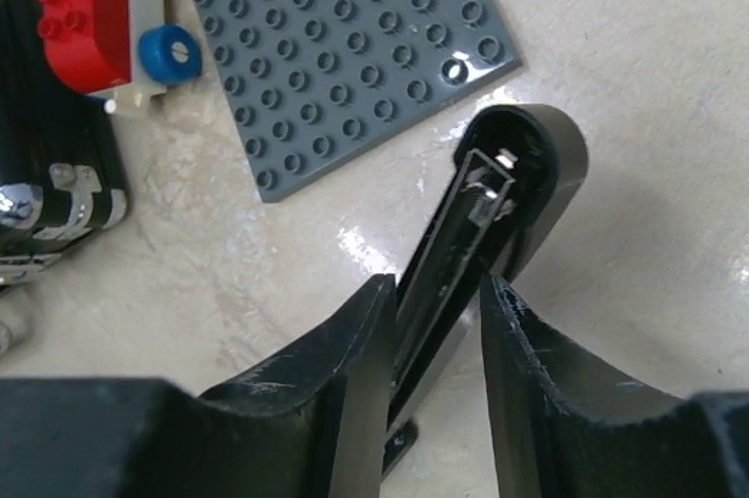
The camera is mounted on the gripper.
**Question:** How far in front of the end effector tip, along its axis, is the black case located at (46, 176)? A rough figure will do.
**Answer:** Around 4 inches to go.

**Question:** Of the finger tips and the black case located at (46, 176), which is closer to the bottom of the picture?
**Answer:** The finger tips are closer to the bottom edge than the black case located at (46, 176).

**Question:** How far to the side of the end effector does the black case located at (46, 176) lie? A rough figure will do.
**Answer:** 7 inches left or so.

